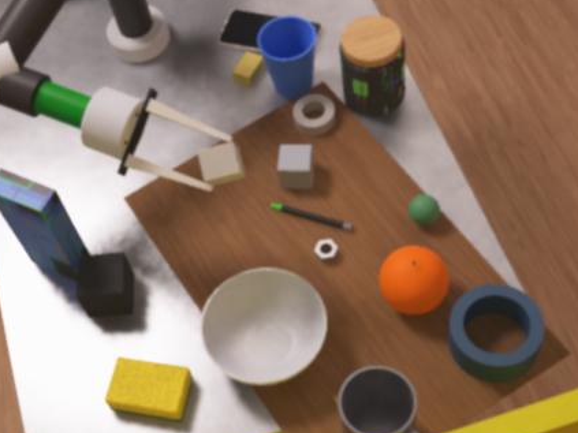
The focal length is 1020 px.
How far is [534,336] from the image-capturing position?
118.4 cm

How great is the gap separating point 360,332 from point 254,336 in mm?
130

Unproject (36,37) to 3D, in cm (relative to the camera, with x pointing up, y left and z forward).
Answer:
(21.4, 30.2, 120.7)

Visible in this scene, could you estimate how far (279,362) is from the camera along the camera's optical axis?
1.246m

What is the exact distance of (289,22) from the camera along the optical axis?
1.430 meters

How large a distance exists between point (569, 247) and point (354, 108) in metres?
1.046

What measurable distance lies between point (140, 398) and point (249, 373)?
13.5 cm

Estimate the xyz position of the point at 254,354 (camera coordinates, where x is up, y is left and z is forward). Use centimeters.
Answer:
(-17.0, 4.2, 125.5)

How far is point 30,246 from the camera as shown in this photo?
4.300 ft

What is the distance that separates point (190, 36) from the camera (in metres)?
1.555

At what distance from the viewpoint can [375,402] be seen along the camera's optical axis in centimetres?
120.0

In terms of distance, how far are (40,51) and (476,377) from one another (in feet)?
2.741

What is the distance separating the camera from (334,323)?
1272 mm

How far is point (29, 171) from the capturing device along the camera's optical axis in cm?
145.0

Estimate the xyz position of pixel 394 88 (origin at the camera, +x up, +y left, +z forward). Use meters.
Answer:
(0.173, -0.141, 1.391)

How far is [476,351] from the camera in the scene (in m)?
1.181
